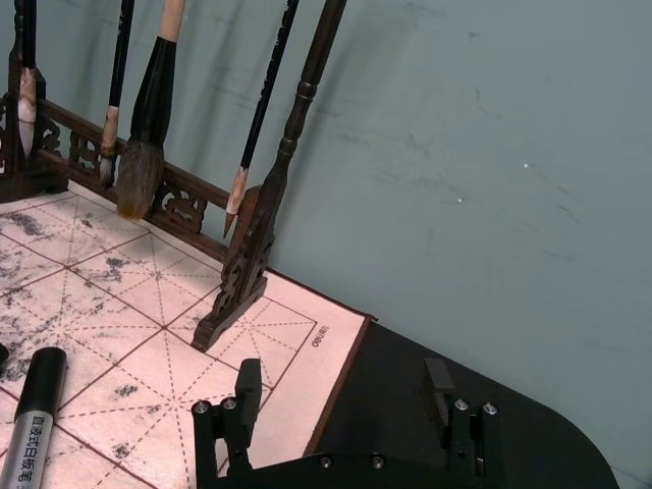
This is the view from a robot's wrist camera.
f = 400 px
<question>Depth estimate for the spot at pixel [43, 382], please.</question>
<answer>0.228 meters</answer>
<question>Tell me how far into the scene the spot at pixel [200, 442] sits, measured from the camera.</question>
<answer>0.126 meters</answer>
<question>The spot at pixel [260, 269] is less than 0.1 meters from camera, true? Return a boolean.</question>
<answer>False</answer>
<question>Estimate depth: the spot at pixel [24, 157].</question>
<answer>0.359 meters</answer>
